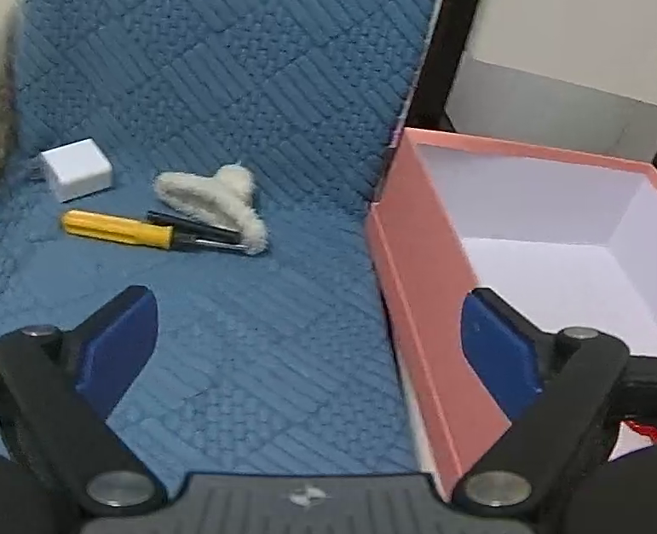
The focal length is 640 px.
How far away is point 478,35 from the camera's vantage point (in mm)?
548

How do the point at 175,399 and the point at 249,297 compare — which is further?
the point at 249,297

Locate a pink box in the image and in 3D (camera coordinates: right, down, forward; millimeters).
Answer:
[440,326], at (83, 46, 472)

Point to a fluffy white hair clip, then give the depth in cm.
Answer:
[219, 195], 57.2 cm

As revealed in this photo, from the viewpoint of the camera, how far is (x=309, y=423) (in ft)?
1.52

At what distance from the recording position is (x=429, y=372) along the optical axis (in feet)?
1.58

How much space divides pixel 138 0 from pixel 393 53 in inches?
9.26

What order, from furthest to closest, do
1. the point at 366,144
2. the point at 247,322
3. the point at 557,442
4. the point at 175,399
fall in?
the point at 366,144 > the point at 247,322 > the point at 175,399 > the point at 557,442

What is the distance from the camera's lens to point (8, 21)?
53.3 centimetres

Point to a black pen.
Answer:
(192,229)

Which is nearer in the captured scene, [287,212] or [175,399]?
[175,399]

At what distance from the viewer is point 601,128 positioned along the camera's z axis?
3.089ft

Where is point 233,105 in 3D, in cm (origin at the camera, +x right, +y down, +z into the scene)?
(-9.0, -15.1, 57.7)

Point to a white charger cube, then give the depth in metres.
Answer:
[74,172], 0.557 metres

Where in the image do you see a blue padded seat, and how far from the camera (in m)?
(175,331), 0.495 m

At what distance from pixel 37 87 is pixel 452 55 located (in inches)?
15.60

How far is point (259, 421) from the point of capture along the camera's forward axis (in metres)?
0.45

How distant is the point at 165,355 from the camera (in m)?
0.47

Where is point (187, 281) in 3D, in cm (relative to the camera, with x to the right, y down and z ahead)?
(-12.0, 1.4, 53.6)

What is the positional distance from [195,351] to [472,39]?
14.53 inches

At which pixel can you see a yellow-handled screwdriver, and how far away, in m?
(120, 228), 0.538 m

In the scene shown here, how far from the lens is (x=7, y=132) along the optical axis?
567 mm

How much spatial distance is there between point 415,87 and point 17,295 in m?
0.40
